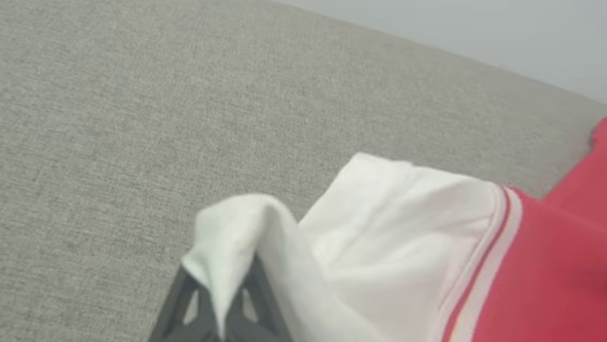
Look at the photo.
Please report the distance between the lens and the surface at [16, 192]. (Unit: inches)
It's roughly 7.5 in from the lens.
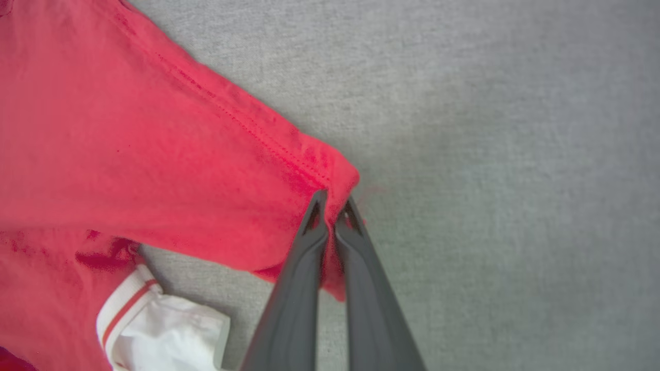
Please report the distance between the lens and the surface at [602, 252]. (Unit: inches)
It's roughly 4.5 in from the lens.
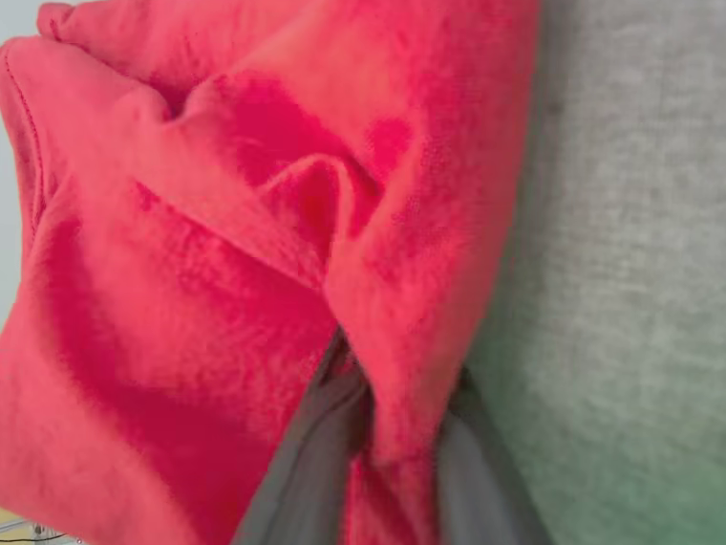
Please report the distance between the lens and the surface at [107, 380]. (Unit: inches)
It's roughly 5.2 in from the lens.
